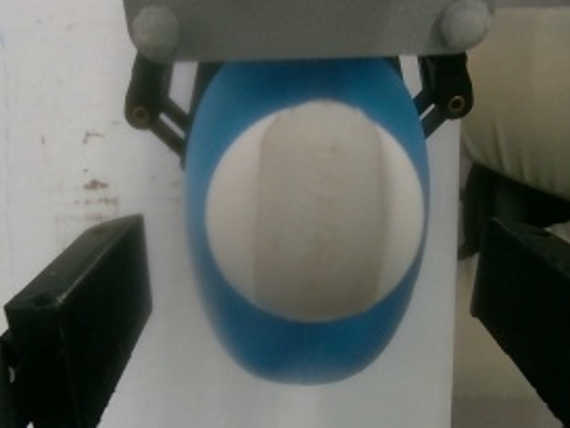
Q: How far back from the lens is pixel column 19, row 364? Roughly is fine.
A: Estimated at 7 centimetres.
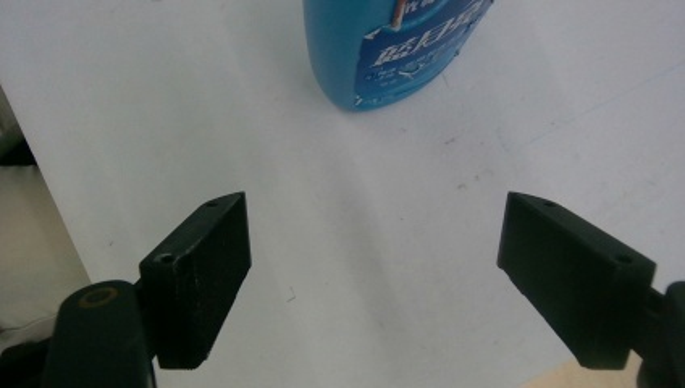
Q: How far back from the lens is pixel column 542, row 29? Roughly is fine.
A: Estimated at 21 centimetres.
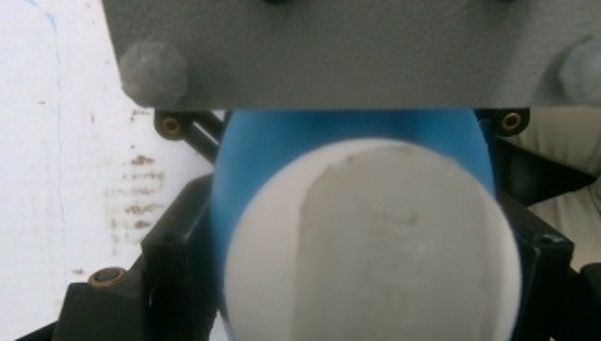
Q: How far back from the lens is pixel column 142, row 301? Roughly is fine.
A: Estimated at 6 centimetres.
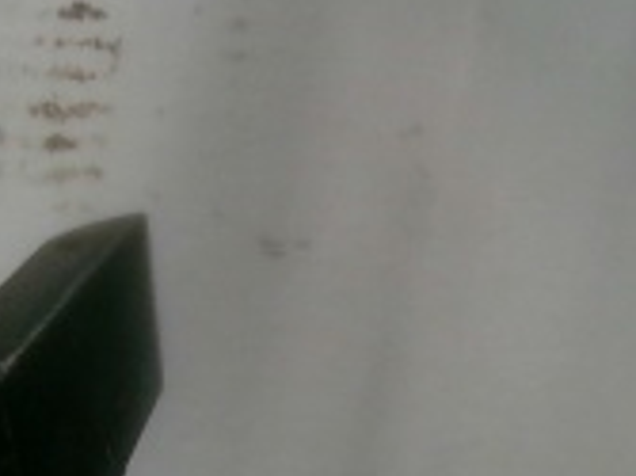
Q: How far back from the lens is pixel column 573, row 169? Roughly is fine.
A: Estimated at 25 centimetres.
